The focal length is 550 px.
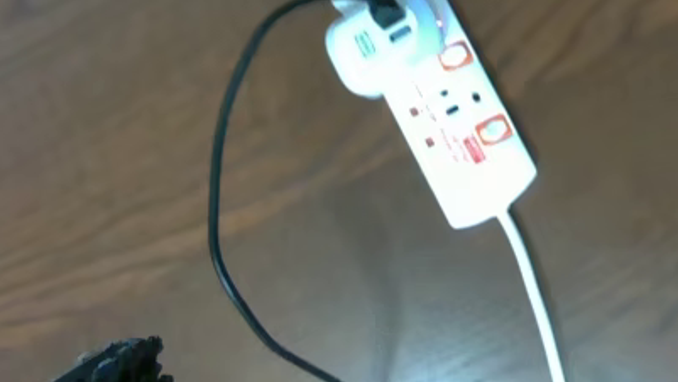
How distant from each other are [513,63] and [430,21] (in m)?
0.073

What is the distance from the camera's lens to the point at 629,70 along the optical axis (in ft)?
1.085

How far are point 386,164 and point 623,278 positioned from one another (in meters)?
0.174

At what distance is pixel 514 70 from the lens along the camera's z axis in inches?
13.90

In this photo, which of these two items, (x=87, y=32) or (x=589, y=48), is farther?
(x=87, y=32)

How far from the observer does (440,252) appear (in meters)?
0.374

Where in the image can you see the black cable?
[215, 218]

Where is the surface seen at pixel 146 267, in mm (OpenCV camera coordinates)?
(-144, 58, 443)

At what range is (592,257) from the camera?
1.123 ft

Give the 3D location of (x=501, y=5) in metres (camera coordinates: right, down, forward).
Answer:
(0.110, -0.125, 0.354)

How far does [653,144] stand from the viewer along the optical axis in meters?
0.328

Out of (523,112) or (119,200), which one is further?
(119,200)

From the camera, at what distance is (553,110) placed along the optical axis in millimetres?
346

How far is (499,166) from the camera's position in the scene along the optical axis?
333 mm

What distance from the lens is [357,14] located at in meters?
0.327

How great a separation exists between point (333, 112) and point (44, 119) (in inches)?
9.47

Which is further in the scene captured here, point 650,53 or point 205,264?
point 205,264

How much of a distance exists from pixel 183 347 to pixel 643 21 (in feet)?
1.313
